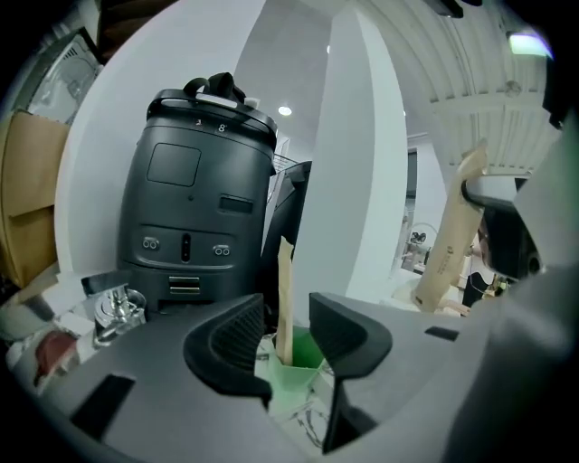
Q1. How far from the camera would you say the spot at pixel (338, 110) is? No need to be exact.
A1. 33 centimetres.

Q2. Along the viewing direction, how far away is the dark machine located at (203, 207)? No need to be exact.
A2. 38 centimetres.

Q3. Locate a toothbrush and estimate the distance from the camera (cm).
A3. This photo doesn't show any toothbrush.

Q4. Determine whether the white pillar located at (353, 153) or the spot at pixel (209, 225) is closer to the camera.
A4. The white pillar located at (353, 153).

